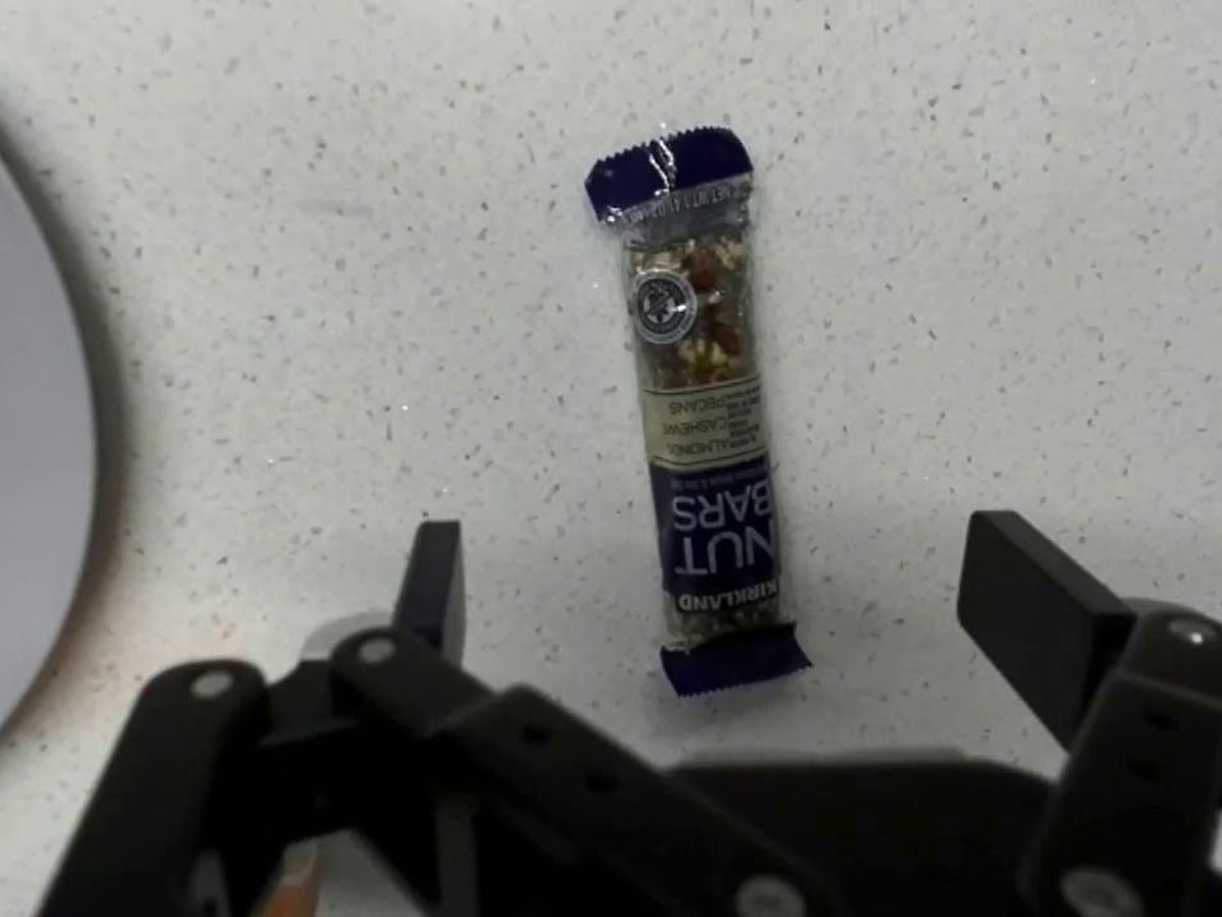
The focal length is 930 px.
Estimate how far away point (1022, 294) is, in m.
0.282
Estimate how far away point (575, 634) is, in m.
0.290
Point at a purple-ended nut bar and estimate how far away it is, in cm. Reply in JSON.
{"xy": [709, 420], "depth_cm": 26.0}
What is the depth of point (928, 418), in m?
0.288
